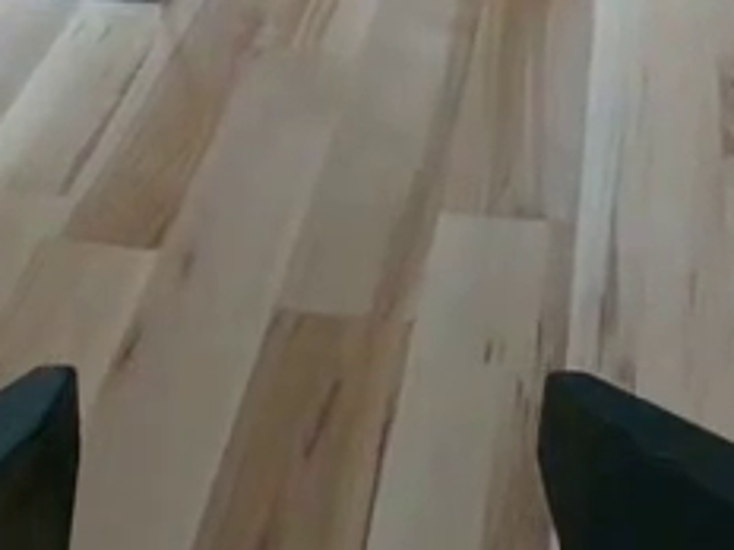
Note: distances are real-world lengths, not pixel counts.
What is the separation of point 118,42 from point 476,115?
160mm

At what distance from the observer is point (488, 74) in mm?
396

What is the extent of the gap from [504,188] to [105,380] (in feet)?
0.481

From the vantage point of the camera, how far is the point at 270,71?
0.408 m

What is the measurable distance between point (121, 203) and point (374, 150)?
9.3 centimetres

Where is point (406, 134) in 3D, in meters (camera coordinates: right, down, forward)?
(0.013, -0.051, 0.376)

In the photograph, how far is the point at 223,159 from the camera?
1.221ft

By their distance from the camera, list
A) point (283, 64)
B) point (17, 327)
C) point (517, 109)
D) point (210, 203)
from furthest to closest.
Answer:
point (283, 64), point (517, 109), point (210, 203), point (17, 327)

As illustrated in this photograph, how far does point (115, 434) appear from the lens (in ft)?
0.952

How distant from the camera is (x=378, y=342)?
0.309 meters

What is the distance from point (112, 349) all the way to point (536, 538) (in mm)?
136

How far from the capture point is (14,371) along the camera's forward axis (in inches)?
12.11

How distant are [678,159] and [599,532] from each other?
0.279m

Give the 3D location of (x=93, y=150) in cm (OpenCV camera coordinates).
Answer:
(-10.5, -4.8, 38.1)

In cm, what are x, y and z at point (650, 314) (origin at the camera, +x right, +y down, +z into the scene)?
(8.1, 1.1, 31.2)

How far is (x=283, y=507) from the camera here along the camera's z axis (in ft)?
0.893

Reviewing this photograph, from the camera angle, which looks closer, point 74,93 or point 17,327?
point 17,327

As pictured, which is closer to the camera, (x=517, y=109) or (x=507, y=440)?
(x=507, y=440)

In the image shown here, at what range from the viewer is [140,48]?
0.426 meters

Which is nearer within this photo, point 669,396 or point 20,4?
point 669,396

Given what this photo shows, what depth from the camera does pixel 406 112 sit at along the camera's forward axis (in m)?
0.384

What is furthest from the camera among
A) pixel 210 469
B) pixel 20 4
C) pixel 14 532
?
pixel 20 4

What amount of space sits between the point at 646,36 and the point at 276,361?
20.5cm
